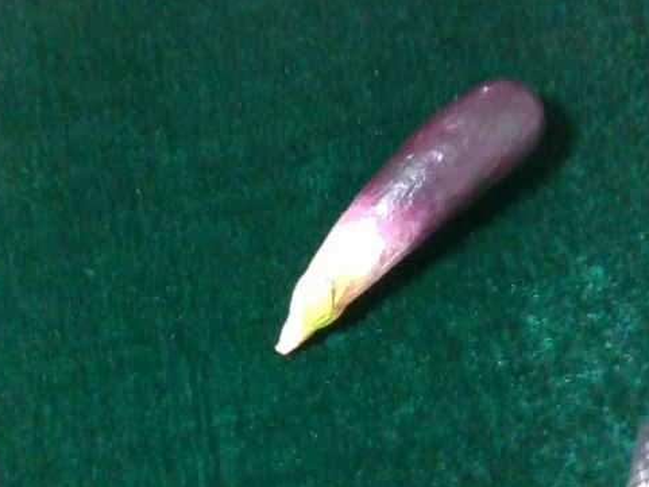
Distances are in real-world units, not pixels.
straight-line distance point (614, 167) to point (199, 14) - 24 cm
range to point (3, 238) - 45 cm
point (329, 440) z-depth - 41 cm
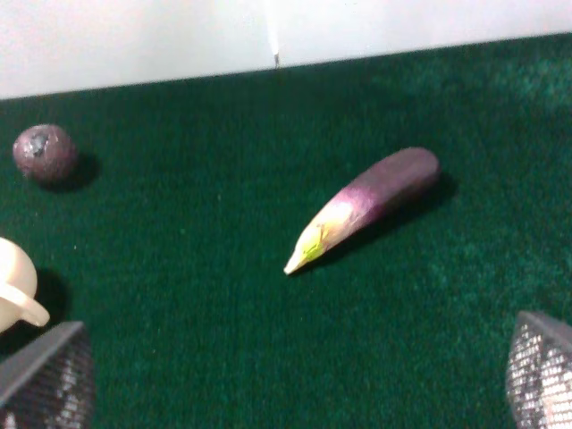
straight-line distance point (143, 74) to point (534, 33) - 48 cm
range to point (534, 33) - 66 cm
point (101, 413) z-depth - 41 cm
